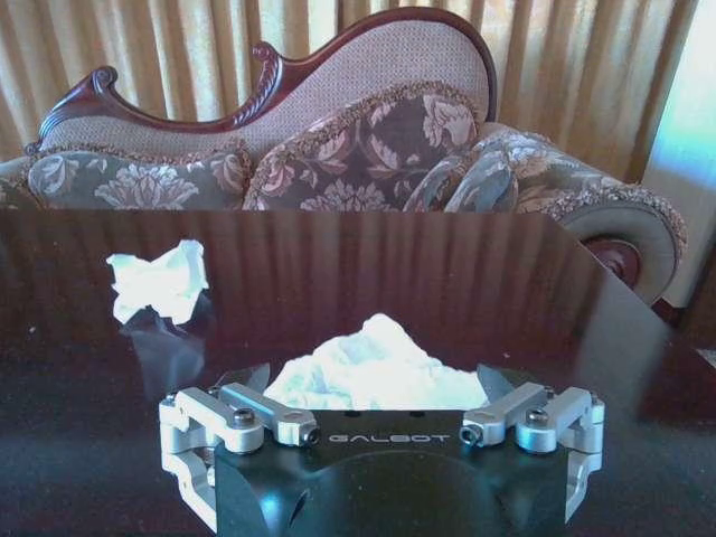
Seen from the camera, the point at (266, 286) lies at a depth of 36.2 centimetres.
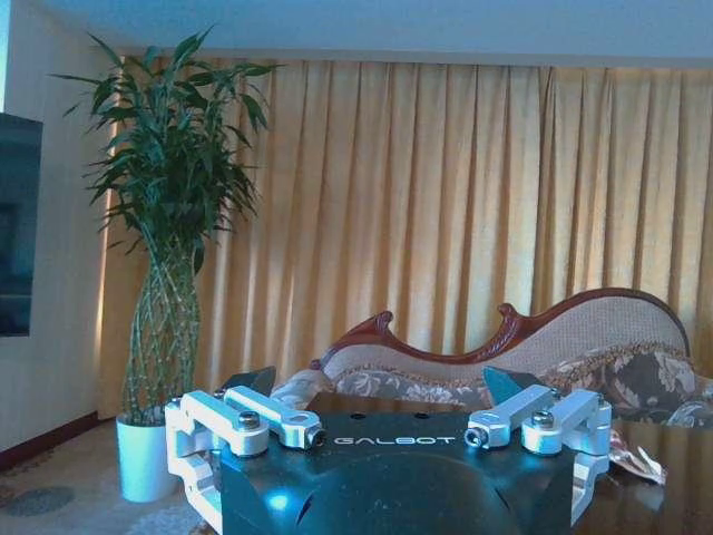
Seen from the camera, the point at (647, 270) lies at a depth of 250.4 centimetres.
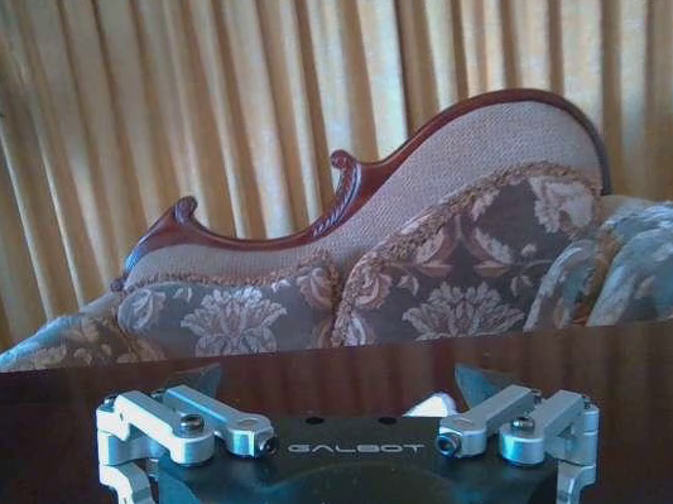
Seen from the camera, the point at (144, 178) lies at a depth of 223.8 centimetres.
